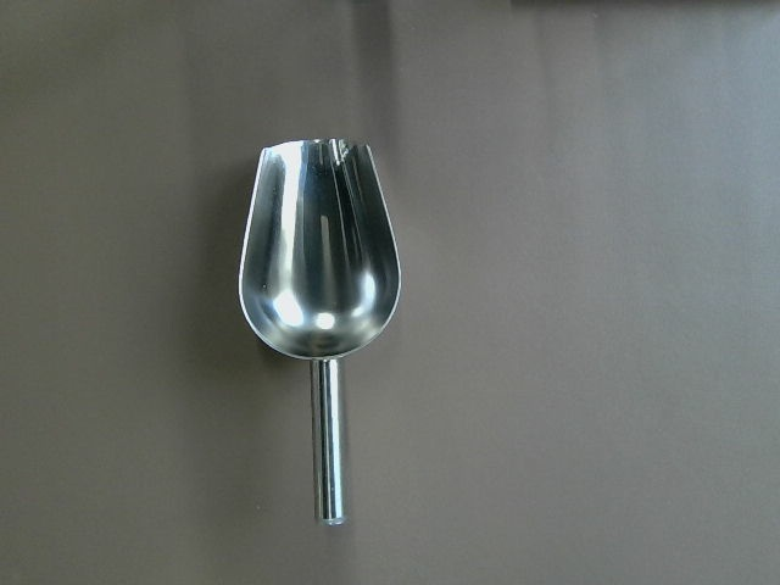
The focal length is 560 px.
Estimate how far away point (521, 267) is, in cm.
37.7
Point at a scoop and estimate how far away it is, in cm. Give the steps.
Position in the image: (321, 271)
Opposite edges: (247, 318), (373, 337)
Apparent size = √((373 − 247)² + (337 − 318)²) = 127 px
Physical size ≈ 7.5 cm
Depth = focal length × physical size / apparent size = 560 × 7.5 / 127 = 33.1 cm
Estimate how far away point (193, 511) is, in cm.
37.5
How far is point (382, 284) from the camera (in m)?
0.343
